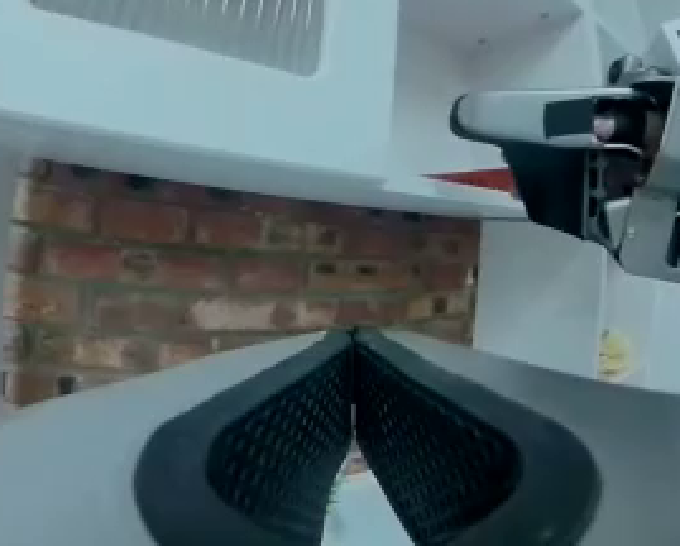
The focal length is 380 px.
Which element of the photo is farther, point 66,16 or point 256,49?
point 256,49

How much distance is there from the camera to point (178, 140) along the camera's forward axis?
180mm

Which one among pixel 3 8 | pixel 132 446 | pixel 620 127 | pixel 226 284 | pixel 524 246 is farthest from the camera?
pixel 524 246

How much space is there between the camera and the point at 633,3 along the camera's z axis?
21.74 inches

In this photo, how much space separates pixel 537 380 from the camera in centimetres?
8.8

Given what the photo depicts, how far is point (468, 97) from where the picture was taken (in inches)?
8.13

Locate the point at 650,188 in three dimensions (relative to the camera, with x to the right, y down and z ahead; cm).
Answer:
(17.4, -3.5, 17.8)

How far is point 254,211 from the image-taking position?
0.53 meters

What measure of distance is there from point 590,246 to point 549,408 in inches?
20.33

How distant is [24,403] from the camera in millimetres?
423

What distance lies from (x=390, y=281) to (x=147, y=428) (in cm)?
61.2

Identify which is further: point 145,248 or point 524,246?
point 524,246

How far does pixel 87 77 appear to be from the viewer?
0.493 ft

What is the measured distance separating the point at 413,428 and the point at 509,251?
1.907 feet

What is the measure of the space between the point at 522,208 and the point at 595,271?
215 mm

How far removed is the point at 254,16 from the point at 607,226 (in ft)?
0.83

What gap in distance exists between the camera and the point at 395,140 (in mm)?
546

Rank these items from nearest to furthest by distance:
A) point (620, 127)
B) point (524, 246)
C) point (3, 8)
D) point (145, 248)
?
point (3, 8) < point (620, 127) < point (145, 248) < point (524, 246)

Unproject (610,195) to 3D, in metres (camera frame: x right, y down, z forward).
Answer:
(0.181, -0.040, 0.223)

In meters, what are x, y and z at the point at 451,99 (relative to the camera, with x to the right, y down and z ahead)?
(0.195, -0.287, 0.590)

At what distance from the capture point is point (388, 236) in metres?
0.65

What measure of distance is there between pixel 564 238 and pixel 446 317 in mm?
292

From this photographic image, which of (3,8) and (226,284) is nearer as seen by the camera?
(3,8)
